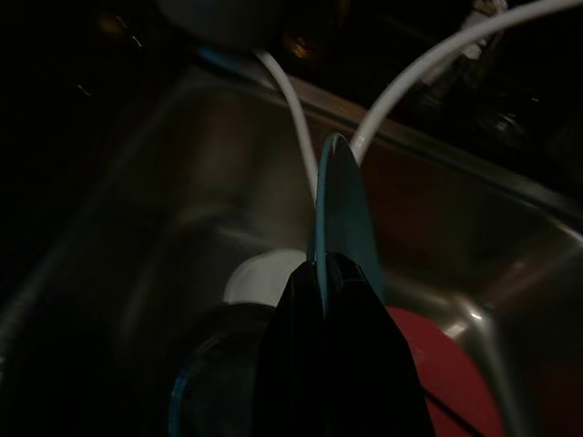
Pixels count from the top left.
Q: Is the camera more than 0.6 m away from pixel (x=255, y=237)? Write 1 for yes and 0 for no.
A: 0
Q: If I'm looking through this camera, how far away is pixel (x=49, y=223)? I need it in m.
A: 0.202 m
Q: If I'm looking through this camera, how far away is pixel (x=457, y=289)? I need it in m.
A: 0.461 m
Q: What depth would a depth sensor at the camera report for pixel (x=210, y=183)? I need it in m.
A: 0.385 m
